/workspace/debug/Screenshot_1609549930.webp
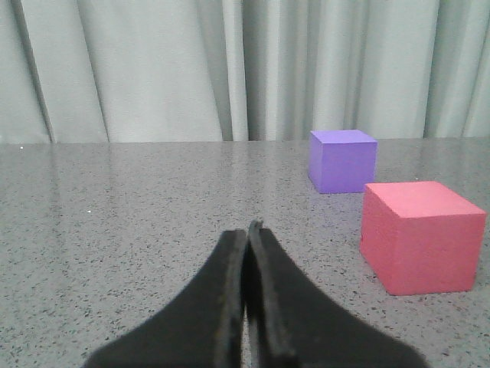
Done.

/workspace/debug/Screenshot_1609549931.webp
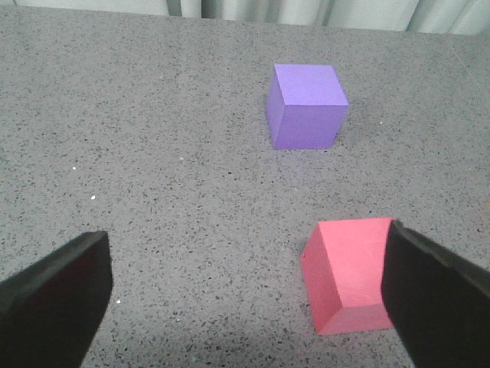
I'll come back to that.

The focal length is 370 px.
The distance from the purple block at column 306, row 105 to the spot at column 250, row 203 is 102 mm.
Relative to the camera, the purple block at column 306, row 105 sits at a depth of 340 mm.
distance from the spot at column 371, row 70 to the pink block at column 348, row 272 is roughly 332 mm
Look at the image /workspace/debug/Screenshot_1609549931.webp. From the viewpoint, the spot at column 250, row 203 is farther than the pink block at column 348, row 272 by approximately 97 mm.
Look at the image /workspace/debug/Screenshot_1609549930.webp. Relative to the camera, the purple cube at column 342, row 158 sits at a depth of 415 mm.
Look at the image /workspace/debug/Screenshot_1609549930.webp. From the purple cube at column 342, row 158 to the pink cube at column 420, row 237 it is 181 mm.
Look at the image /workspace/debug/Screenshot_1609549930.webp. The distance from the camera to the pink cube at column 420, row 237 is 242 mm.
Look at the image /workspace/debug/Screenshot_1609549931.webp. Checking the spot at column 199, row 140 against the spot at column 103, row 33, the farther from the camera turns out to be the spot at column 103, row 33.
